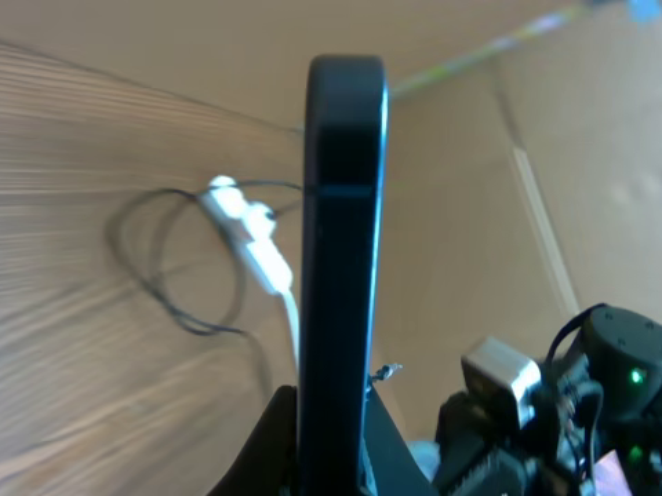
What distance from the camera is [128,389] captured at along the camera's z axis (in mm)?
439

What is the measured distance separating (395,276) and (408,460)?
1046mm

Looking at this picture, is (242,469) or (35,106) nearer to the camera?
(242,469)

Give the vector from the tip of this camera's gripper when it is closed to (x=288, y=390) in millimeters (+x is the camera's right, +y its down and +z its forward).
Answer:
(-2, -6, -7)

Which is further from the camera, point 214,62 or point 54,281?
point 214,62

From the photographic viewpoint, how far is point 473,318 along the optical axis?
3.423 feet

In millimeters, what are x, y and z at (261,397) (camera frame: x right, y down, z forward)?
(-99, 212, 630)

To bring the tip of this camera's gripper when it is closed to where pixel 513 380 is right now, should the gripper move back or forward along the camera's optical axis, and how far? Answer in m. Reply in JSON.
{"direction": "forward", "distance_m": 0.177}

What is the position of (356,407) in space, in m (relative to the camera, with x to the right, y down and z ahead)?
(0.004, 0.023, 0.065)

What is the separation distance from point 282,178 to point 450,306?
0.491 meters

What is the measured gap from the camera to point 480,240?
1.020 metres

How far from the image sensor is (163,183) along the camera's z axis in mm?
579

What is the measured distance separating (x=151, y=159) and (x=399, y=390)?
32.72 inches

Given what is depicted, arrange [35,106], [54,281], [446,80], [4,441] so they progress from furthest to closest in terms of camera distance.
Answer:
[446,80] > [35,106] > [54,281] > [4,441]

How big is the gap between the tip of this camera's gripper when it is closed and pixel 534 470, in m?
0.258

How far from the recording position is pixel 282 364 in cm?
70.3

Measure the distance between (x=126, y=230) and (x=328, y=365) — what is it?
1.628ft

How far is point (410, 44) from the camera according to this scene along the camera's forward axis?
826 mm

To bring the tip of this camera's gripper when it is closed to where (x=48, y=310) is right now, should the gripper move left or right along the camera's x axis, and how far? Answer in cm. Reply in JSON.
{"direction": "left", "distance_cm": 24.8}

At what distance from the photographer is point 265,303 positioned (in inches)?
27.98

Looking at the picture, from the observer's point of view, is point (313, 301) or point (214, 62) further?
point (214, 62)

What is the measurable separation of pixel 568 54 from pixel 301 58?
57.1cm

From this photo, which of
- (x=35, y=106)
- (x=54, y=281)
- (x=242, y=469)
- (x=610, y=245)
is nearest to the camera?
(x=242, y=469)

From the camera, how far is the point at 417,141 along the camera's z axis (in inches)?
41.31

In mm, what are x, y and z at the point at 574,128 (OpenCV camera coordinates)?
(494, -243, 933)

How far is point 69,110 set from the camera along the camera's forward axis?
47.8cm

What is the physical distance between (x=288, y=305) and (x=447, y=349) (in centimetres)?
47.8
